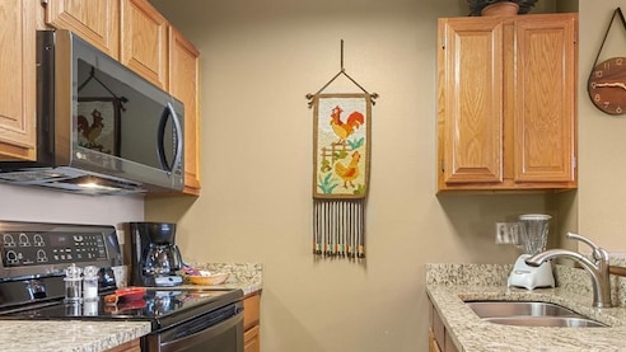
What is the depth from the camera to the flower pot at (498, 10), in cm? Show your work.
Opposite edges: (482, 9), (519, 9)
Real size parallel to the image plane ≈ 17.4 cm
Size in the image = 519 - 482 = 37 px
Focal length ≈ 450 px
Distance = focal length × real size / size in the image = 450 × 17.4 / 37 = 211.6 cm
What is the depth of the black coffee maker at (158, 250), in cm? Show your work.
Opposite edges: (154, 221), (154, 286)
Real size parallel to the image plane ≈ 31.9 cm
Size in the image = 286 - 221 = 65 px
Distance = focal length × real size / size in the image = 450 × 31.9 / 65 = 220.8 cm
